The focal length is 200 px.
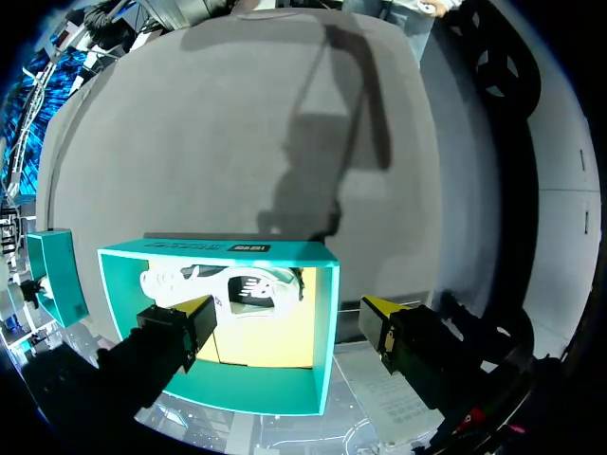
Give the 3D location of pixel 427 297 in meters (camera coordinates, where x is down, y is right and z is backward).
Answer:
(0.161, 0.299, -0.370)

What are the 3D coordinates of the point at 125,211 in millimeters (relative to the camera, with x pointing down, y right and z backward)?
(-34, -391, -333)

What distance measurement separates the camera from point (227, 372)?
13.16 inches

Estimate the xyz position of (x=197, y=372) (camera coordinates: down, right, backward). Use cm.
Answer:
(31.9, -21.9, -31.5)

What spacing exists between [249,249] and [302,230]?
0.369 ft

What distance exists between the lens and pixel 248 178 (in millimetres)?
337

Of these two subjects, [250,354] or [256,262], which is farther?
[250,354]

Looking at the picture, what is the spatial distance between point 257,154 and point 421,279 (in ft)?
1.368

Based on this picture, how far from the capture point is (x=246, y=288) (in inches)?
11.90

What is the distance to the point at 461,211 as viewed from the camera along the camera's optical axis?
14.02 inches

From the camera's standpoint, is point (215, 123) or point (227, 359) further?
point (227, 359)

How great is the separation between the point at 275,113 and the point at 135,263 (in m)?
0.399

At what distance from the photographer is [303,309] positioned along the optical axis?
0.357 meters

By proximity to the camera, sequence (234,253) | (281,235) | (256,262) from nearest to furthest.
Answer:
(256,262)
(234,253)
(281,235)

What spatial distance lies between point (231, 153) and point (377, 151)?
0.268 metres

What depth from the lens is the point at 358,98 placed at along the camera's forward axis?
1.071 ft

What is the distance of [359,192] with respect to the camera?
1.129 ft

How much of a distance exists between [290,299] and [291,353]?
0.202m

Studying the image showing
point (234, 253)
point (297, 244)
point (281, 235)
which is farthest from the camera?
point (281, 235)

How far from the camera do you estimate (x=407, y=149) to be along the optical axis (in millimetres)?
339

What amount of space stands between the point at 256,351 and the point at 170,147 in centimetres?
45.9

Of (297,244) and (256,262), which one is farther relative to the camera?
(297,244)

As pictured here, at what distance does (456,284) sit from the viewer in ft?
1.221
